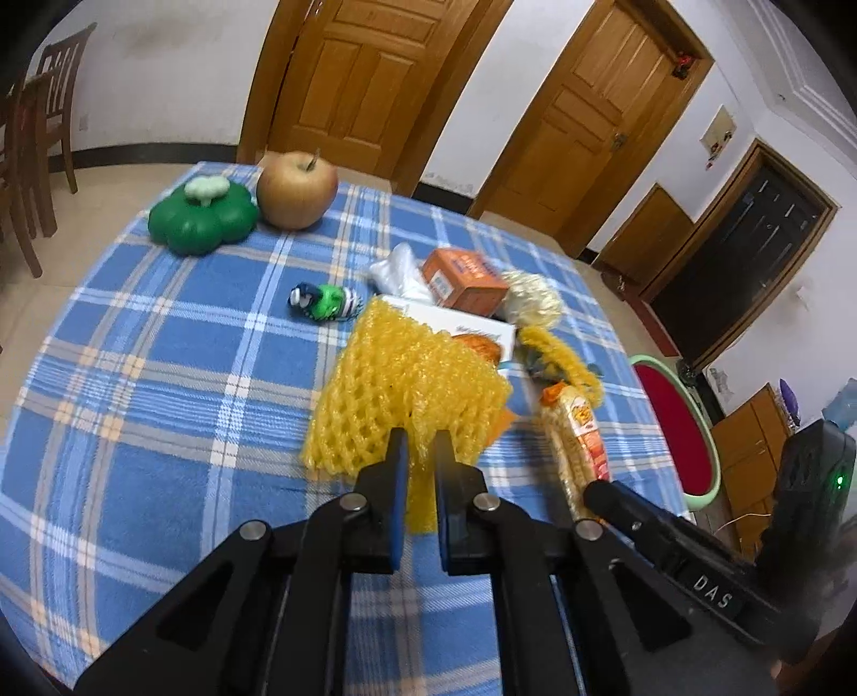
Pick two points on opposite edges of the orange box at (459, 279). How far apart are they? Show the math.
Actual span ≈ 6.4 cm
Opposite edges: (421, 269), (506, 291)
Span in the image = √((506 - 421)² + (291 - 269)²) = 88 px
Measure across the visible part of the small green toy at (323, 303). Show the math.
Actual span ≈ 2.4 cm
Opposite edges: (323, 322), (325, 283)
Span in the image = √((325 - 323)² + (322 - 283)²) = 39 px
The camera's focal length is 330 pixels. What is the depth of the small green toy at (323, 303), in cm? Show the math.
Distance = focal length · actual span / span in the image = 330 · 2.4 / 39 = 20.3 cm
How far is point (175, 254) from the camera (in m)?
0.182
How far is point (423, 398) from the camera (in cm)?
12.1
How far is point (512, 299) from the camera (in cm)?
25.1
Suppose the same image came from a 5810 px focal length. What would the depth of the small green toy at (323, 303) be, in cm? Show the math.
Distance = focal length · actual span / span in the image = 5810 · 2.4 / 39 = 357.5 cm
